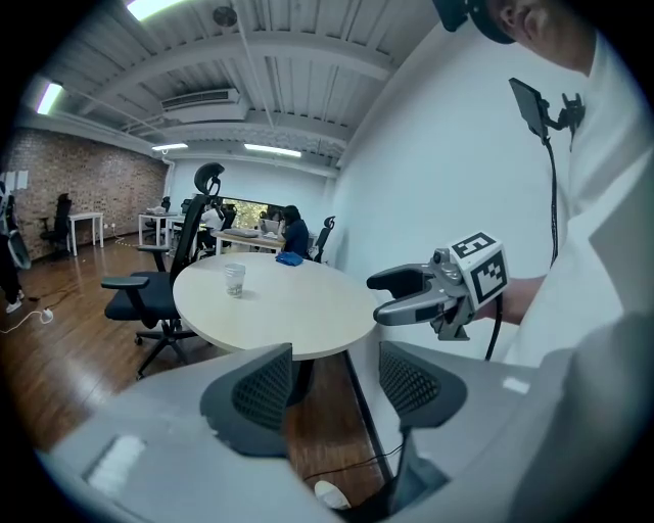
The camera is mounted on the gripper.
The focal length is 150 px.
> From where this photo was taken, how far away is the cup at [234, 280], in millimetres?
467 mm
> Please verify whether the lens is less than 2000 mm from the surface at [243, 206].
no
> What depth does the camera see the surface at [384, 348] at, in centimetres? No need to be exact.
9 cm
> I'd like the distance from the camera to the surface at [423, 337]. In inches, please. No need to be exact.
21 in
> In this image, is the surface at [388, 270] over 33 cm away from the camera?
no
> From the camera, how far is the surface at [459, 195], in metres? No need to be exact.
0.46 m
